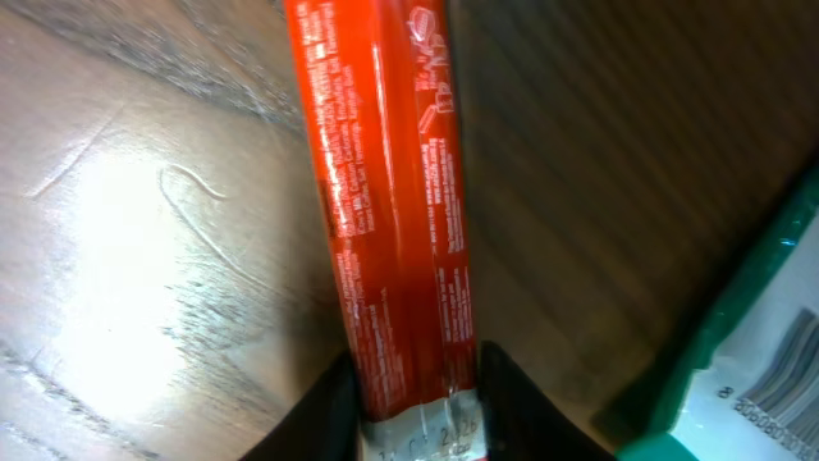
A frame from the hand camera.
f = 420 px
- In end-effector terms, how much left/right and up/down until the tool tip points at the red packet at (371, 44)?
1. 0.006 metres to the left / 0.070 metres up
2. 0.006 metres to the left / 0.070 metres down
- 1
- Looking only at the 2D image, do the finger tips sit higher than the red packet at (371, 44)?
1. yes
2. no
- 2
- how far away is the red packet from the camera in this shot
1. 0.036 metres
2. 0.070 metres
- 2
